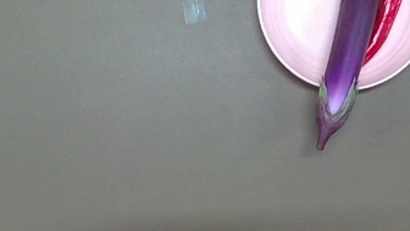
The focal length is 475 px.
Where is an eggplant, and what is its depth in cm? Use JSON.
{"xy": [351, 5], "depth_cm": 49.0}
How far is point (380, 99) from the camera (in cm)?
55.1
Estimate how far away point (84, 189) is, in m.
0.569
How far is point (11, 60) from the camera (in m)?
0.547
